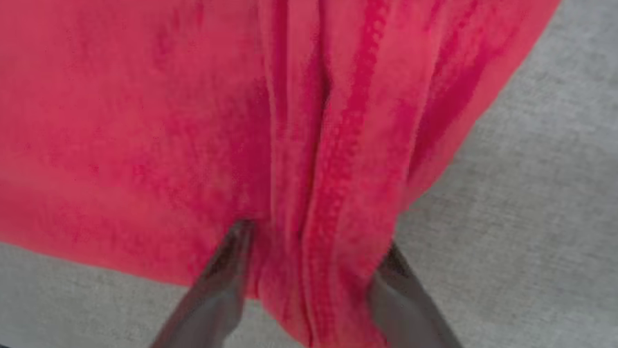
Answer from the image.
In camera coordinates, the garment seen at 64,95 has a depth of 3.9 inches.
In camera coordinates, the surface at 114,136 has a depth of 4.0 inches.
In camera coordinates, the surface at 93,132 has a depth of 4.0 inches.
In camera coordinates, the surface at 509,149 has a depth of 3.5 inches.
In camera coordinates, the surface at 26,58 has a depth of 3.9 inches.
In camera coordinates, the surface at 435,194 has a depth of 3.7 inches.
